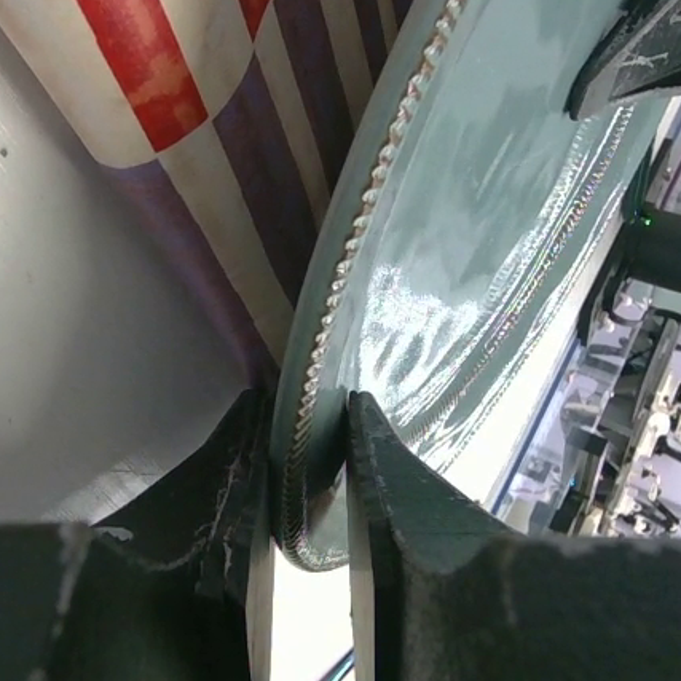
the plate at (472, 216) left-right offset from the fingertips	right 4 centimeters
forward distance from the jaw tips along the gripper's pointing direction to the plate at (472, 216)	7 centimeters
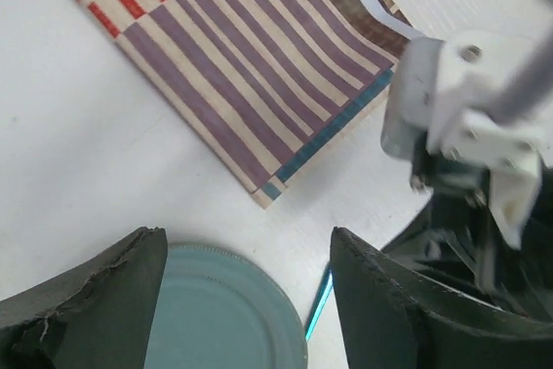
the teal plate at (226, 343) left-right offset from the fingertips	left 2 centimeters
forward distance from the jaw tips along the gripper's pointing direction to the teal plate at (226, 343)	6 centimeters
